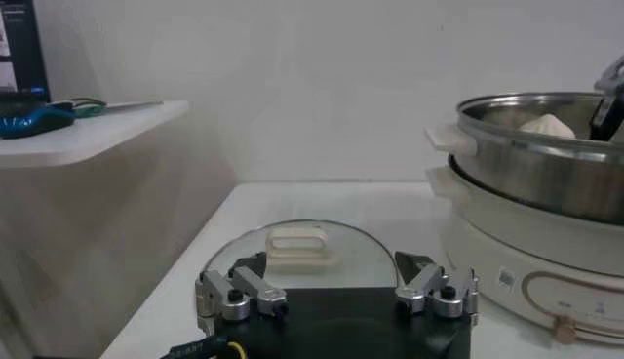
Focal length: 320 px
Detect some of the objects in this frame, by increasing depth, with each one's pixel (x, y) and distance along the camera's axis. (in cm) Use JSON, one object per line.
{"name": "stainless steel steamer pot", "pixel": [582, 178], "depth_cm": 27.6}
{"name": "white electric cooker", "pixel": [563, 274], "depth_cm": 31.6}
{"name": "blue computer mouse", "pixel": [49, 117], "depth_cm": 43.0}
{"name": "glass pot lid", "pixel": [302, 253], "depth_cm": 44.7}

